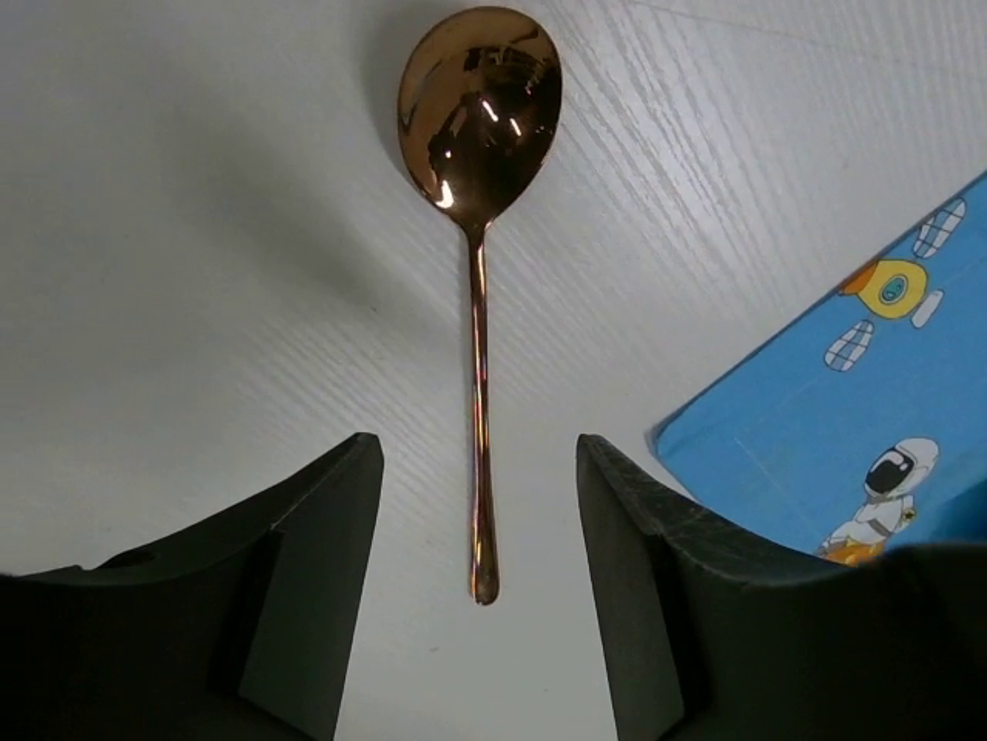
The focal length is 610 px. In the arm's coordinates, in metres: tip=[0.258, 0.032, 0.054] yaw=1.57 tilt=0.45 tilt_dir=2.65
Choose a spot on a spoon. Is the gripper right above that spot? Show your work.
Spoon: pixel (480, 309)
Where the gripper would land: (445, 359)
Offset right in the picture ≈ 0.011 m
Offset up in the picture ≈ 0.017 m
Picture right, in the arm's axes = (cos(yaw), sin(yaw)) = (cos(1.57), sin(1.57)) = (0.001, 1.000)
Picture up, in the arm's axes = (-sin(yaw), cos(yaw)) = (-1.000, 0.001)
Move = offset right × picture right + offset up × picture up = 0.011 × (0.001, 1.000) + 0.017 × (-1.000, 0.001) = (-0.017, 0.011) m
Goal = tip + move = (0.258, 0.032) + (-0.017, 0.011) = (0.241, 0.043) m
Length of the move = √((-0.017)² + 0.011²) = 0.02025 m
Lined up (within 0.02 m)? 0.02025 ≥ 0.02, so no
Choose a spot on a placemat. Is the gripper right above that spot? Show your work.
Placemat: pixel (864, 402)
Where the gripper would land: (445, 359)
Offset right in the picture ≈ 0.167 m
Offset up in the picture ≈ -0.039 m
Picture right, in the arm's axes = (cos(yaw), sin(yaw)) = (cos(1.57), sin(1.57)) = (0.001, 1.000)
Picture up, in the arm's axes = (-sin(yaw), cos(yaw)) = (-1.000, 0.001)
Move = offset right × picture right + offset up × picture up = 0.167 × (0.001, 1.000) + (-0.039) × (-1.000, 0.001) = (0.039, 0.167) m
Goal = tip + move = (0.258, 0.032) + (0.039, 0.167) = (0.297, 0.199) m
Length of the move = √(0.039² + 0.167²) = 0.171 m
Lined up (within 0.02 m)? 0.171 ≥ 0.02, so no
